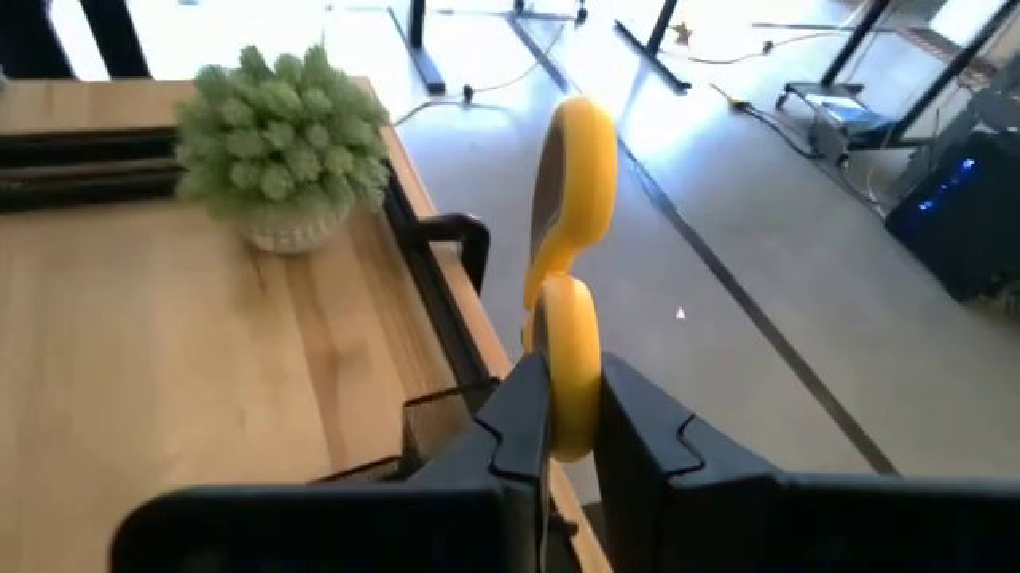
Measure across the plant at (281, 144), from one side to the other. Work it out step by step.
Physical span ~ 10.8 cm
Edge pixels: (280, 55), (283, 208)
Span in the image = sqrt((283 - 280)**2 + (208 - 55)**2) = 153 px
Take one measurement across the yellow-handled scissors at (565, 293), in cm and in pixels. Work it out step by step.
Physical span ~ 6.9 cm
Edge pixels: (553, 453), (581, 98)
Span in the image = sqrt((581 - 553)**2 + (453 - 98)**2) = 356 px
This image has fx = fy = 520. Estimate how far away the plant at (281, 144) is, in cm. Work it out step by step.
Distance = focal length * physical span / span in the image = 520 * 10.8 / 153 = 36.7 cm
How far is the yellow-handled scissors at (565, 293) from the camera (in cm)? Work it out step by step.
Distance = focal length * physical span / span in the image = 520 * 6.9 / 356 = 10.1 cm
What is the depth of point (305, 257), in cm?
42.5
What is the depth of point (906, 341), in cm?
183.6
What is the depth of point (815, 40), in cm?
369.0
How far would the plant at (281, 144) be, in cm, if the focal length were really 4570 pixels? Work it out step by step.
Distance = focal length * physical span / span in the image = 4570 * 10.8 / 153 = 322.6 cm
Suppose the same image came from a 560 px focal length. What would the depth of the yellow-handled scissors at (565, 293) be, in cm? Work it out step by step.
Distance = focal length * physical span / span in the image = 560 * 6.9 / 356 = 10.9 cm
